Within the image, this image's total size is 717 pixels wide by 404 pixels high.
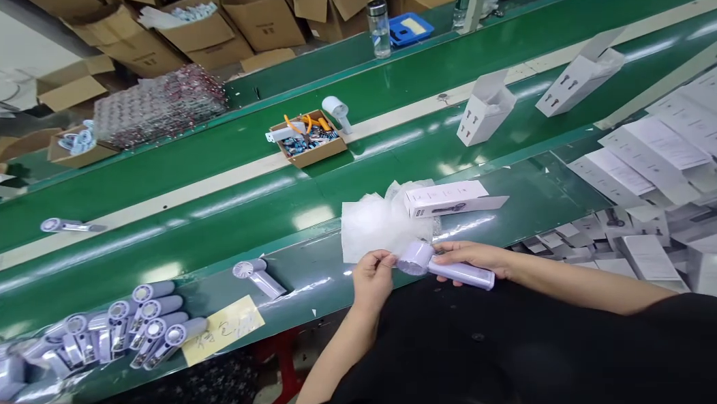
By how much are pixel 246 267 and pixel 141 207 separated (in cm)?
56.8

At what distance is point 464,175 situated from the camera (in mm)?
612

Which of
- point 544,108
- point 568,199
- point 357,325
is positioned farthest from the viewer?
point 544,108

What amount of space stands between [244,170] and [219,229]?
0.272 metres

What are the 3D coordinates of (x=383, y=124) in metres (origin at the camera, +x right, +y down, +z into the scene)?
(0.086, -0.350, 0.730)

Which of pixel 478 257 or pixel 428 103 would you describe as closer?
pixel 478 257

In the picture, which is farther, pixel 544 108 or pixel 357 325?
pixel 544 108

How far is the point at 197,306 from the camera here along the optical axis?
64.5 cm

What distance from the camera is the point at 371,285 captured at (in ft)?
1.069

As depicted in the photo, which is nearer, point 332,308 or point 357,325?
point 357,325

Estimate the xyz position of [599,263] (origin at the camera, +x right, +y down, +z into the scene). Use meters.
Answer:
(0.849, 0.287, 0.665)

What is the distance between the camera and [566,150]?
1.882ft

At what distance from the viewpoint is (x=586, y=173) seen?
513 millimetres

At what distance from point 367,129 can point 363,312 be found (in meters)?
0.691

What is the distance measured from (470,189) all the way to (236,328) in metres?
0.775

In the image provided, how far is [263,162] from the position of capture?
79.6 centimetres

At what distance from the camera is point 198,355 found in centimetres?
59.4

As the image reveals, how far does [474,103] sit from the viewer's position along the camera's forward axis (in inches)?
19.40

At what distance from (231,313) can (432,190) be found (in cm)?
69.2

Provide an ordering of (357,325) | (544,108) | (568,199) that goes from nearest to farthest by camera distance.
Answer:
(357,325) → (568,199) → (544,108)

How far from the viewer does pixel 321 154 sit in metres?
0.704

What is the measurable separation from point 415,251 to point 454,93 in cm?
75.5

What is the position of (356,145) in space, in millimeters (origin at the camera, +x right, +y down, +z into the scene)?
(-5, -269, 784)
